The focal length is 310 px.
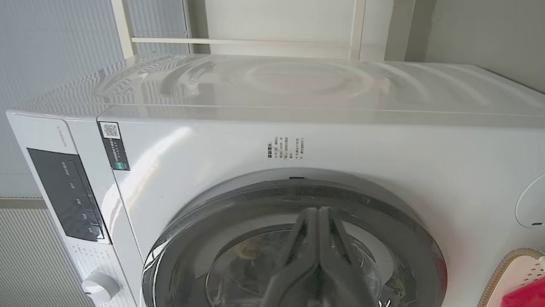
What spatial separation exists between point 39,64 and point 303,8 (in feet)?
3.17

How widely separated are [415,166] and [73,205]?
470 mm

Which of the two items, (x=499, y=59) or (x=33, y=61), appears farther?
(x=33, y=61)

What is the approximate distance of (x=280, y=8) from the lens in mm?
1036

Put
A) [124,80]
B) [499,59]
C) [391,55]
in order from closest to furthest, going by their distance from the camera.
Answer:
[124,80] → [499,59] → [391,55]

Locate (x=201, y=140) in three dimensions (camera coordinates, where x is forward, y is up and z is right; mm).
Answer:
(381, 14, -82)

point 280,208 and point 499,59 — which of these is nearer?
point 280,208

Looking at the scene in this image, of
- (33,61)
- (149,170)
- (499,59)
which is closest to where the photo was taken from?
(149,170)

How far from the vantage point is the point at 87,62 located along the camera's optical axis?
1175mm

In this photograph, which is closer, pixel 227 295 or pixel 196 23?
pixel 227 295

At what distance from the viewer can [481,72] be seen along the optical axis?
582mm

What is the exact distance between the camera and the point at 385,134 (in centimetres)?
35.4

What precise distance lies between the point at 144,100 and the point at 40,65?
103.8 cm

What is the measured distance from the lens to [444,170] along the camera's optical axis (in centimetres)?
36.8

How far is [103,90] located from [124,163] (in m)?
0.14

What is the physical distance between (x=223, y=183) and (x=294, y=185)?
98mm

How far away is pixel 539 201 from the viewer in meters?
0.38

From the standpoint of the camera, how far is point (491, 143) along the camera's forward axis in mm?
346

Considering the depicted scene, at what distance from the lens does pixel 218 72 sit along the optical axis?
565 mm

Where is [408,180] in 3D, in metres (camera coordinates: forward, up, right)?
(0.379, -0.035, 0.177)

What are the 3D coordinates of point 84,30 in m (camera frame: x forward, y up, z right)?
(1.129, 0.415, -0.632)

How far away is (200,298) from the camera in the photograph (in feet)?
1.62
